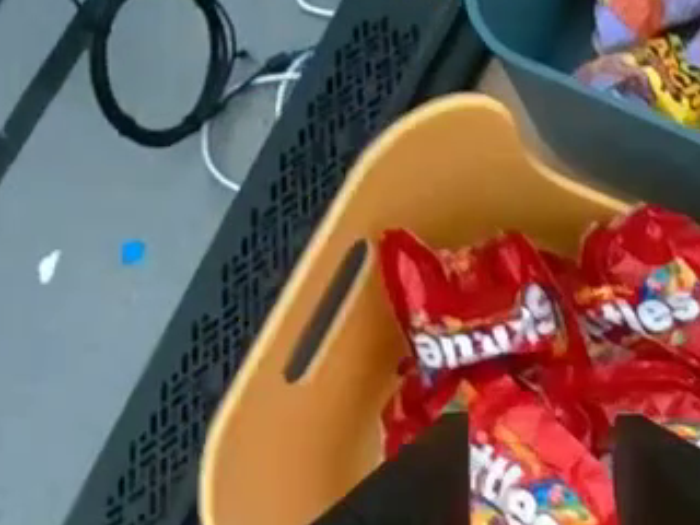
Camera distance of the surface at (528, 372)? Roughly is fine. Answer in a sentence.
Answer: As far as I can tell, the surface at (528, 372) is 20 cm from the camera.
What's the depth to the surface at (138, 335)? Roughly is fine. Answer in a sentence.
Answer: The camera is separated from the surface at (138, 335) by 134 cm.
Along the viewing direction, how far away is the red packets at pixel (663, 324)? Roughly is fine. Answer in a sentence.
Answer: The z-distance from the camera to the red packets at pixel (663, 324) is 20 cm.
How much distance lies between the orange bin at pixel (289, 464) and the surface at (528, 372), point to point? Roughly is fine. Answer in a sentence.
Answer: A string stretched from the orange bin at pixel (289, 464) to the surface at (528, 372) would measure 7 cm.
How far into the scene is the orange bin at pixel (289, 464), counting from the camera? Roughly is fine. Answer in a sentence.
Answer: The distance from the camera to the orange bin at pixel (289, 464) is 21 cm.
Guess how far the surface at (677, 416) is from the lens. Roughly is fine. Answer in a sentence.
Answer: In camera coordinates, the surface at (677, 416) has a depth of 19 cm.
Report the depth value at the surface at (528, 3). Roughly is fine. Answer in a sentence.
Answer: From the lens, the surface at (528, 3) is about 24 cm away.
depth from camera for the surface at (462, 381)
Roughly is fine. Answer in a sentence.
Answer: Looking through the camera, the surface at (462, 381) is about 21 cm away.
